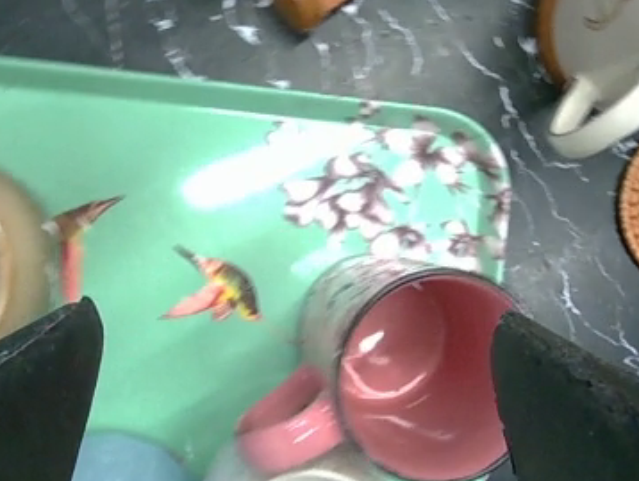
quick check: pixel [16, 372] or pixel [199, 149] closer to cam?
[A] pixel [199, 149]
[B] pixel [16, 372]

[B]

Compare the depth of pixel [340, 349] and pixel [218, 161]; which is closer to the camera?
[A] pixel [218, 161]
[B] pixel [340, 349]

[B]

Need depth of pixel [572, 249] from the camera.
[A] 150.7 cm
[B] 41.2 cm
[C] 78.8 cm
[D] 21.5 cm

[B]

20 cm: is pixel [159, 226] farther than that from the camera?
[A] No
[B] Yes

[B]

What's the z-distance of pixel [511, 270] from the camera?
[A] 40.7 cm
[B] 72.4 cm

[A]

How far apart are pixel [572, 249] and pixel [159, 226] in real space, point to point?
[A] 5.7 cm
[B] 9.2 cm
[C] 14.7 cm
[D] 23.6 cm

[D]

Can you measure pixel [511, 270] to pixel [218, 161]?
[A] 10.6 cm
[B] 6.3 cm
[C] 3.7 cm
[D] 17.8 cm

[D]

